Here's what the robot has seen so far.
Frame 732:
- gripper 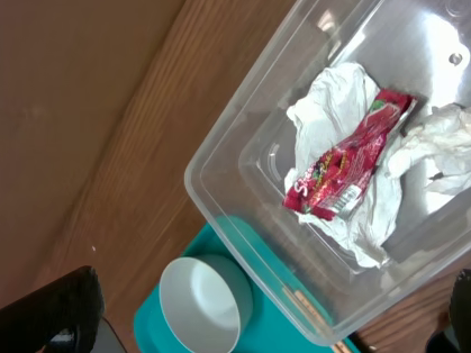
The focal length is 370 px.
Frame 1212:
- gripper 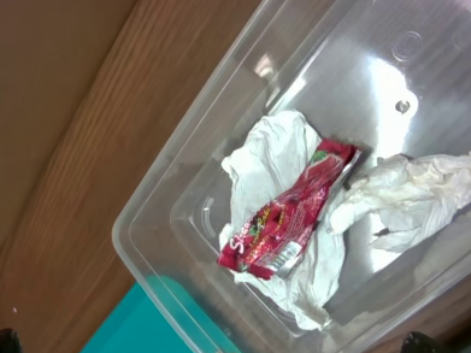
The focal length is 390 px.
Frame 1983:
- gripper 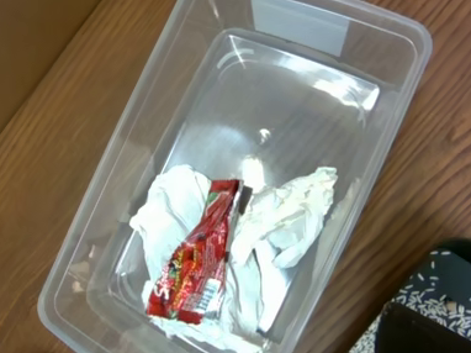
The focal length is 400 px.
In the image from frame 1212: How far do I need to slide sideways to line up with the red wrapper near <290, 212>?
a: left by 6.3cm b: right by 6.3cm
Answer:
b
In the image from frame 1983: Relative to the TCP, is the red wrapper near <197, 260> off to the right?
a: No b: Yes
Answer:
b
